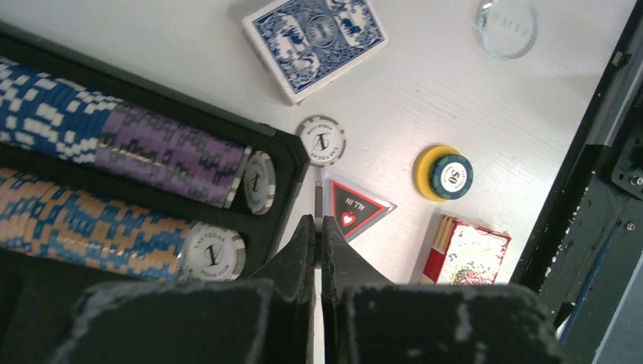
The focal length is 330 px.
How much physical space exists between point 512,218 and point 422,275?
0.367 feet

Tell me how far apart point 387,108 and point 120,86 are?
19.0 centimetres

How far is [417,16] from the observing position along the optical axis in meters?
0.27

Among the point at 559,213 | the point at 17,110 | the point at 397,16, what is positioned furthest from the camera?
the point at 559,213

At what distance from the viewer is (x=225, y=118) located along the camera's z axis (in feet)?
0.62

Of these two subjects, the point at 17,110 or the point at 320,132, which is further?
the point at 320,132

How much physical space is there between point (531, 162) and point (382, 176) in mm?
163

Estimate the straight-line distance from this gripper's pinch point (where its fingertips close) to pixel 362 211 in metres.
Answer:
0.12

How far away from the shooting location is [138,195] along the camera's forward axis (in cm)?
18.1

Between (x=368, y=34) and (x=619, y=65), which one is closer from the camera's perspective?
(x=368, y=34)

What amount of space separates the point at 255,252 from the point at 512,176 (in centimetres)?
26.0

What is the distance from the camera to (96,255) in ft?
0.54

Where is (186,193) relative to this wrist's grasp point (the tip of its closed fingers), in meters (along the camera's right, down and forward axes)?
(-0.075, -0.012, 0.031)

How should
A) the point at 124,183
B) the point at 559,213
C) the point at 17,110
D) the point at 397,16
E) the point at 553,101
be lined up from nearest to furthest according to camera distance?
the point at 17,110
the point at 124,183
the point at 397,16
the point at 553,101
the point at 559,213

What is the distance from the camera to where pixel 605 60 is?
32.7 centimetres

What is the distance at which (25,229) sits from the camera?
0.16m

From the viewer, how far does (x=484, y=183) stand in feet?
1.01

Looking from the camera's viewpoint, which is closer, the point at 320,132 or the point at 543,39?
the point at 320,132

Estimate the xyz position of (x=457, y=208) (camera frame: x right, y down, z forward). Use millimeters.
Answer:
(126, 24, 305)

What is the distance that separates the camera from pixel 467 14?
277 mm

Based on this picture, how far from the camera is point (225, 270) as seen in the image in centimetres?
19.9

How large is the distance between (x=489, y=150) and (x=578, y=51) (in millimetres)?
137

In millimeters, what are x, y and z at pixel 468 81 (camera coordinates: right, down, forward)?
(129, -90, 288)

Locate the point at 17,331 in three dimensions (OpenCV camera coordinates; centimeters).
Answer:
(-16.5, 8.0, 17.5)

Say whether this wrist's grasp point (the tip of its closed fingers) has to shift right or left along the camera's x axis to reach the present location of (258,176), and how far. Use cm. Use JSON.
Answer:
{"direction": "left", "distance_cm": 3.7}

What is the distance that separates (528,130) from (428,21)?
0.481 ft

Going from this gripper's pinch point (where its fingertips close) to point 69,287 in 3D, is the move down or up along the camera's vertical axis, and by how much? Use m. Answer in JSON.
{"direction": "down", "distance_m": 0.040}
